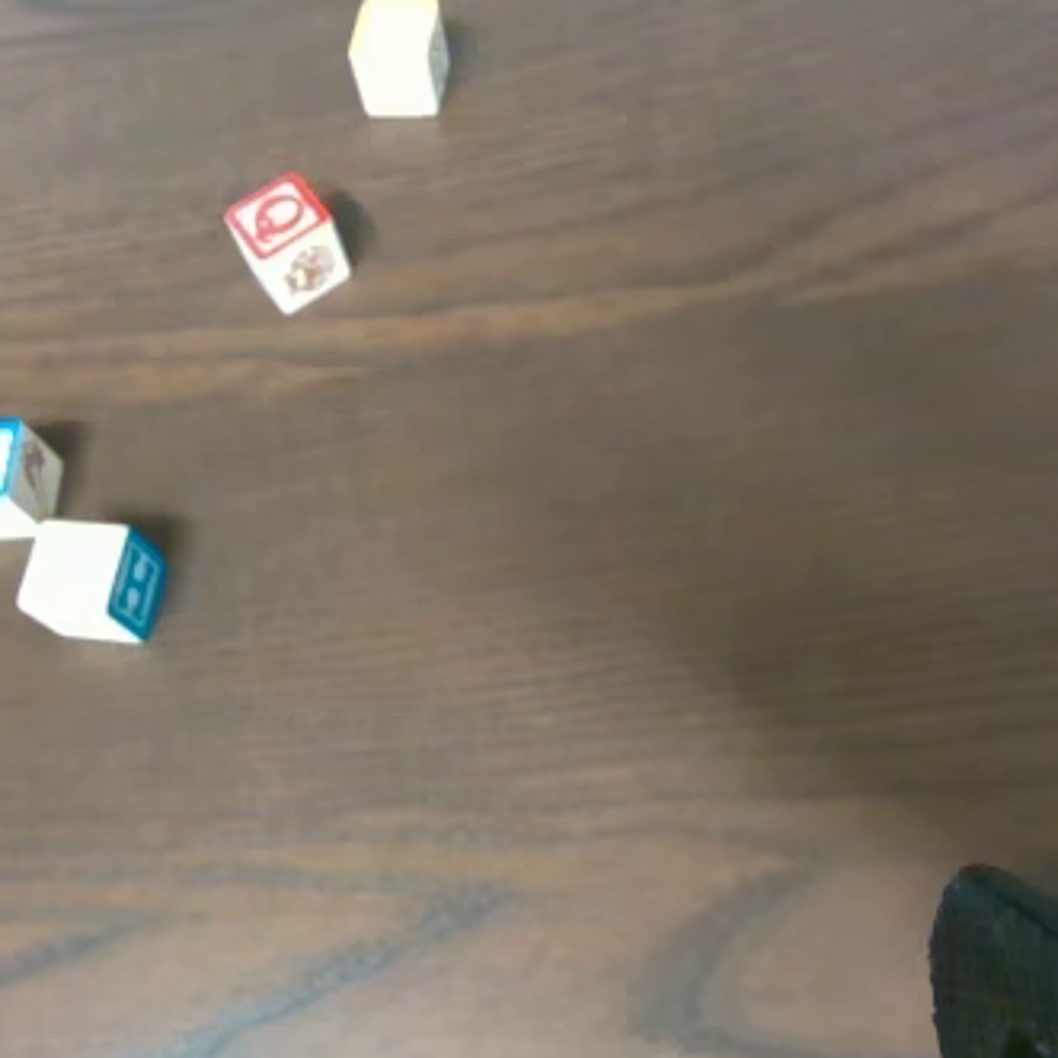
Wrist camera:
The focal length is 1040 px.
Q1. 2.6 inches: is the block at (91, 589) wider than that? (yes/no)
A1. No.

